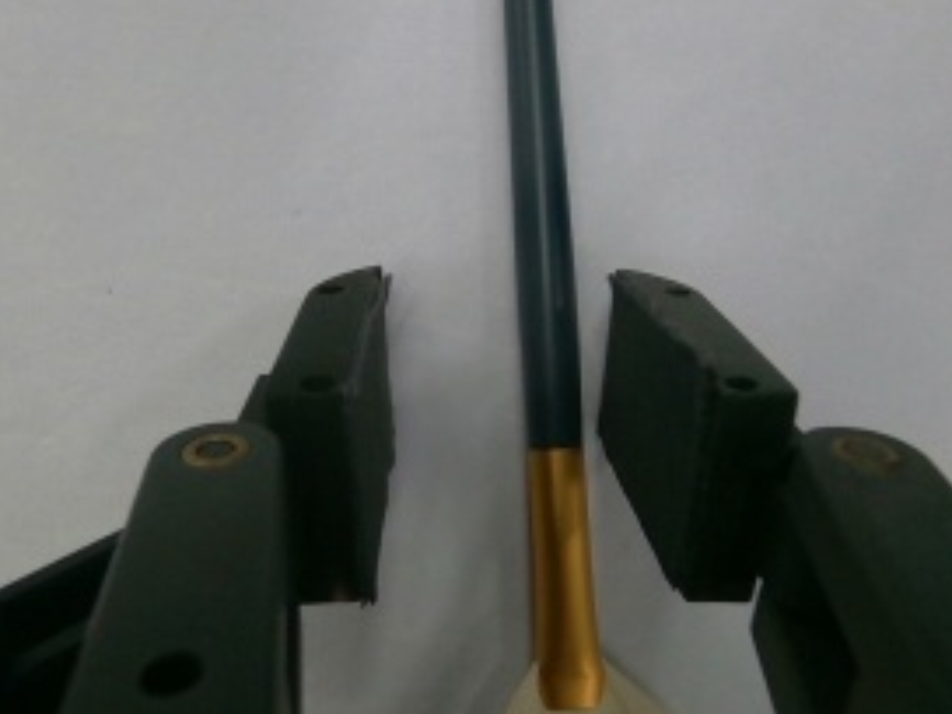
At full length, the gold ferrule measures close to 36 millimetres.
